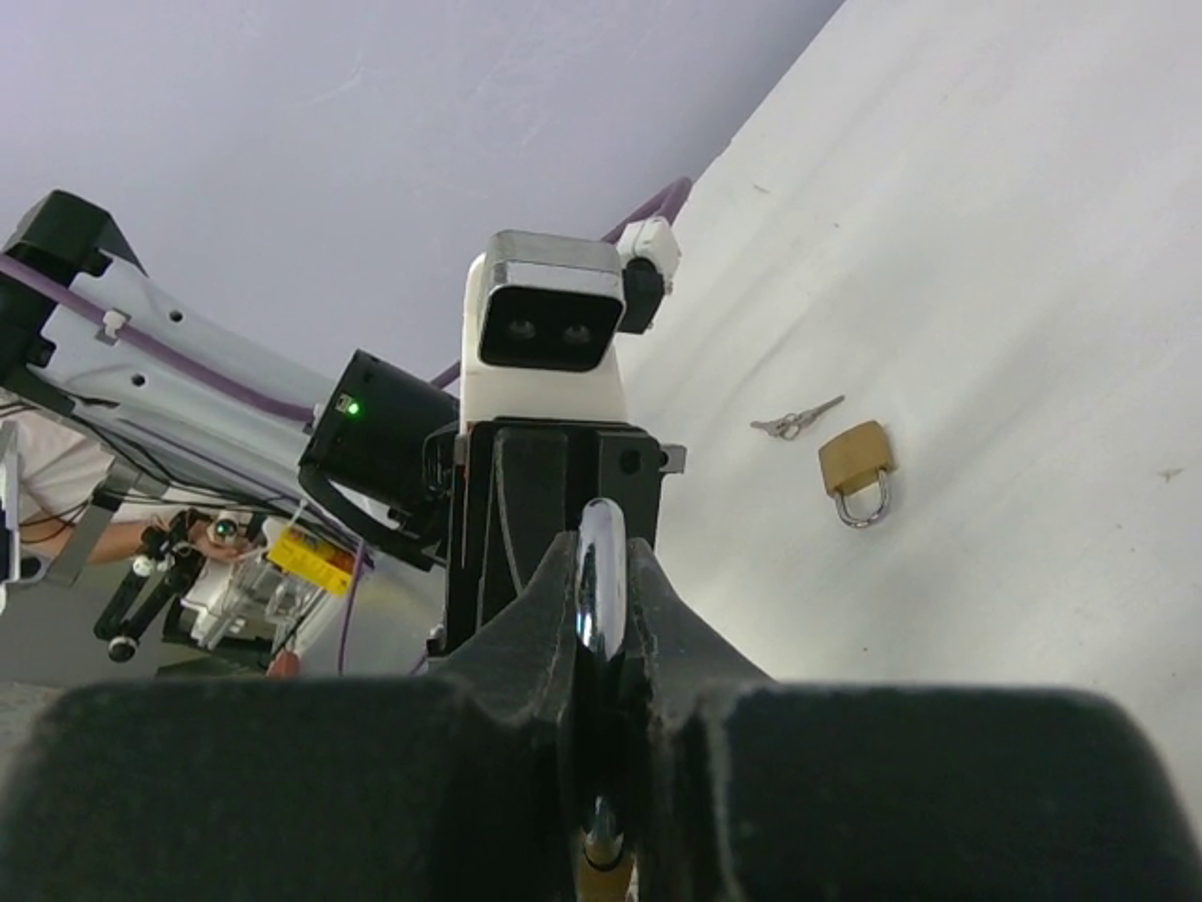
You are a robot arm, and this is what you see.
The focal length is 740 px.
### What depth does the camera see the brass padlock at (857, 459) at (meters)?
0.39 m

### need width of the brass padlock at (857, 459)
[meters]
0.04 m

